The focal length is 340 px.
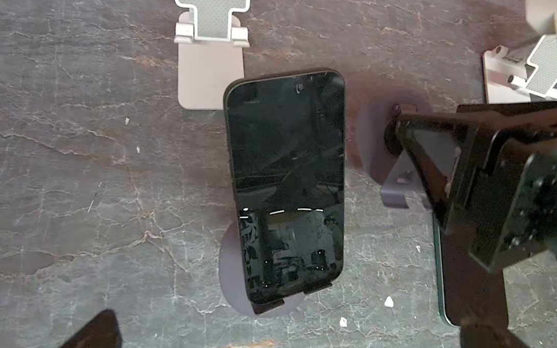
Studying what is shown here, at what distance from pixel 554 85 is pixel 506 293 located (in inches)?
9.22

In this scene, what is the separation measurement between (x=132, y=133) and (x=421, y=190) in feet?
0.84

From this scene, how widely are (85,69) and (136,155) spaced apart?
0.10 metres

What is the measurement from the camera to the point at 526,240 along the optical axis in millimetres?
171

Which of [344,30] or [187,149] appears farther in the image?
[344,30]

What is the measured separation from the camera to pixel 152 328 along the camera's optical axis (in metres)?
0.28

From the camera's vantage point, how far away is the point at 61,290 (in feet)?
0.91

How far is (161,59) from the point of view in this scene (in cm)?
34.8

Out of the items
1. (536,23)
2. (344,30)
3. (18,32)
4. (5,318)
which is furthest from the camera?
(344,30)

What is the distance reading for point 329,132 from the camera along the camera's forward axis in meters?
0.20

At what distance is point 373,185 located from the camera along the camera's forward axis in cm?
36.0

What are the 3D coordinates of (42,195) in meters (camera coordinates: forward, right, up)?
(0.293, -0.193, -0.014)

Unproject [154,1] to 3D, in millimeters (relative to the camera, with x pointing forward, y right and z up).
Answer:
(365, -137, 180)

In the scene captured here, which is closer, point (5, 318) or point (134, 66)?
point (5, 318)

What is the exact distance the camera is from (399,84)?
15.94 inches

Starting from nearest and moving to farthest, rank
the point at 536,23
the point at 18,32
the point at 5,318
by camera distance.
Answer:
1. the point at 536,23
2. the point at 5,318
3. the point at 18,32

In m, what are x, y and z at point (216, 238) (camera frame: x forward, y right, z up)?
(0.313, -0.054, -0.051)

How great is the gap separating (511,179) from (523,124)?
37mm

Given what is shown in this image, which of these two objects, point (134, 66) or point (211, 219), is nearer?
point (211, 219)

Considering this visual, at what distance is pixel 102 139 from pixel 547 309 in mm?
467

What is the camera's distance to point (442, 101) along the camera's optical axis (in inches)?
16.23

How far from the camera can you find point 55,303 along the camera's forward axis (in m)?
0.28

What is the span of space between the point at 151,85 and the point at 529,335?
1.442 feet
